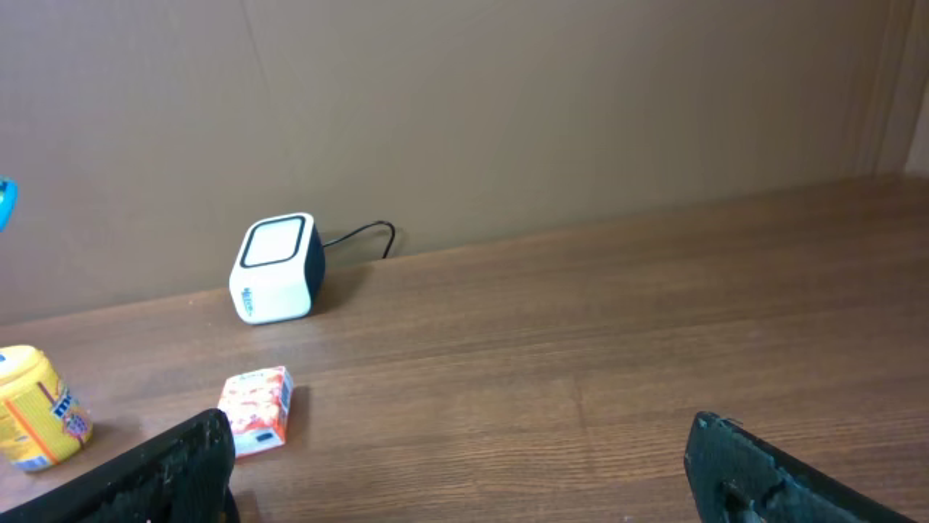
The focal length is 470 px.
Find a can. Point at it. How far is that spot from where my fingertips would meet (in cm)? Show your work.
Where the fingertips would meet: pixel (458, 433), depth ≈ 9.5 cm
Can: pixel (47, 427), depth ≈ 37.7 cm
Ahead = object depth - fingertip depth = 37.7 - 9.5 = 28.2 cm
Right of the fingertips ≈ -33.3 cm
Down from the fingertips ≈ 10.1 cm
Total distance = sqrt(ahead^2 + right^2 + down^2) = sqrt(28.2^2 + (-33.3)^2 + 10.1^2) = 44.8 cm
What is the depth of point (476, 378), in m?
0.39
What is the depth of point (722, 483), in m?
0.08
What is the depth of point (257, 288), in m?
0.52
